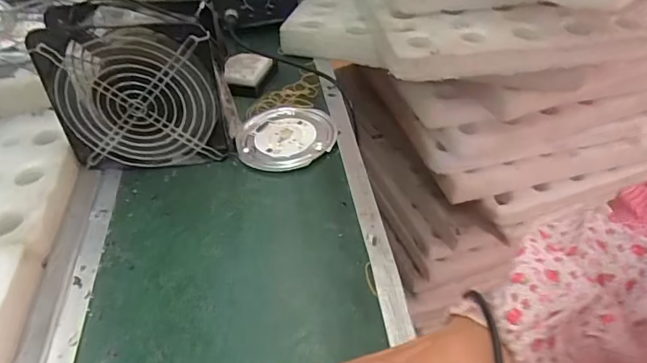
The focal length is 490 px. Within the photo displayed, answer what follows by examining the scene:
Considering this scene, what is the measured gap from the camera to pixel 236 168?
19.53 inches

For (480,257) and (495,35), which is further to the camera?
(480,257)

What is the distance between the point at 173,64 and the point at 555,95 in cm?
45.4

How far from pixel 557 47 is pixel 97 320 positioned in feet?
1.739

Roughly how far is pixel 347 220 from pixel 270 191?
8.4 centimetres

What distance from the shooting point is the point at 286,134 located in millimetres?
525

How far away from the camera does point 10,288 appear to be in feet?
1.200

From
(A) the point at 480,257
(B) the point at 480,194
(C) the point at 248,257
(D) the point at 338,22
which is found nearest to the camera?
(C) the point at 248,257

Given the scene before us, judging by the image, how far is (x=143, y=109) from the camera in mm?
453

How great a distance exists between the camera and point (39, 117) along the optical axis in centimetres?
53.1

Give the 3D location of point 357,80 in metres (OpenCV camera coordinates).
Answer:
(0.065, -0.196, 0.961)

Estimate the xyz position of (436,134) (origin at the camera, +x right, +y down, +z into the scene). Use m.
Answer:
(0.154, -0.065, 0.675)

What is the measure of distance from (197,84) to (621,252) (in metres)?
0.359

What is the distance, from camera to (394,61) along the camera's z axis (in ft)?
1.769

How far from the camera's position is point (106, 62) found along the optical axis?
1.385 ft

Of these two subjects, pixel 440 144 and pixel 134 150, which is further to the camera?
pixel 440 144

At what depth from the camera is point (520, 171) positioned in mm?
727

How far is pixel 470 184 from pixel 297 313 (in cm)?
43.1

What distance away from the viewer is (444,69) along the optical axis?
53.8cm

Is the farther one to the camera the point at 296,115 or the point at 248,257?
the point at 296,115

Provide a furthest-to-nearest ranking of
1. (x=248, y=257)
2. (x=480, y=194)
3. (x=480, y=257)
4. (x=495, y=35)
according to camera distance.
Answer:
(x=480, y=257), (x=480, y=194), (x=495, y=35), (x=248, y=257)

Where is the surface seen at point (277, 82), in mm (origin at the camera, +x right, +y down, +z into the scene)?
(-56, -121, 605)

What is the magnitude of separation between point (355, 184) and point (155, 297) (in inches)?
7.82
